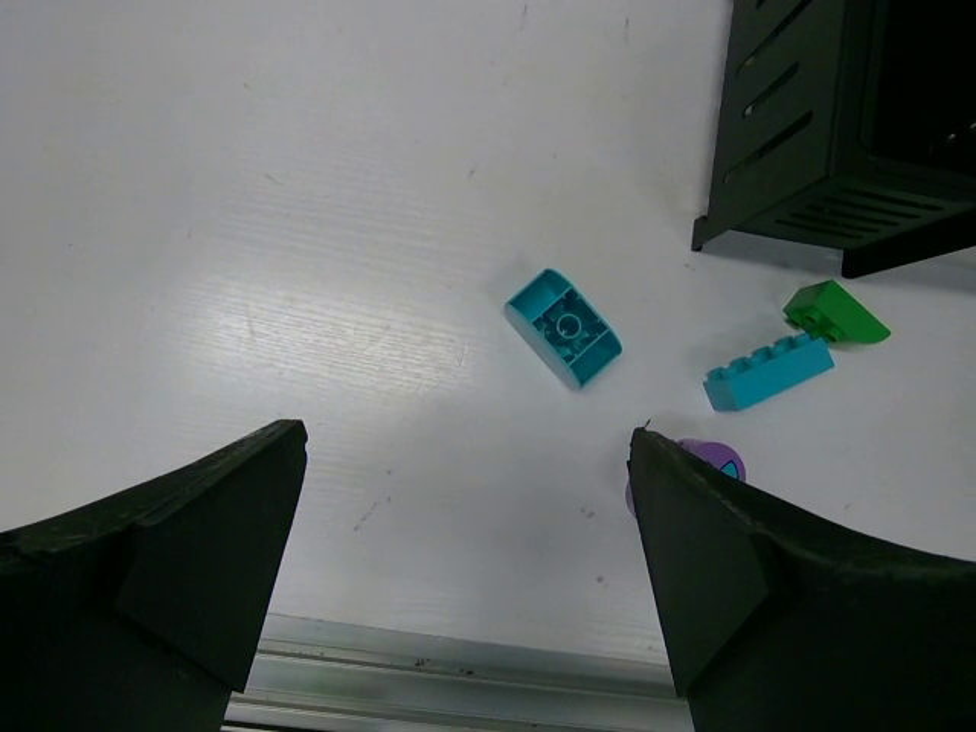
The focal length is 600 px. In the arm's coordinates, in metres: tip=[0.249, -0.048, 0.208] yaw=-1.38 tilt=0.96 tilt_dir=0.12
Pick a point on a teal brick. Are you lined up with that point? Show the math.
Teal brick: pixel (563, 325)
Spot straight below the gripper: (441, 426)
Offset right in the image ≈ 0.066 m
Offset up in the image ≈ 0.057 m
Image right, in the arm's axes = (cos(yaw), sin(yaw)) = (cos(-1.38), sin(-1.38)) = (0.190, -0.982)
Image up, in the arm's axes = (-sin(yaw), cos(yaw)) = (0.982, 0.190)
Move = offset right × image right + offset up × image up = 0.066 × (0.190, -0.982) + 0.057 × (0.982, 0.190) = (0.069, -0.054) m
Goal = tip + move = (0.249, -0.048) + (0.069, -0.054) = (0.318, -0.102) m
Distance to move = √(0.069² + (-0.054)²) = 0.088 m
Lined up (within 0.02 m)? 0.088 ≥ 0.02, so no
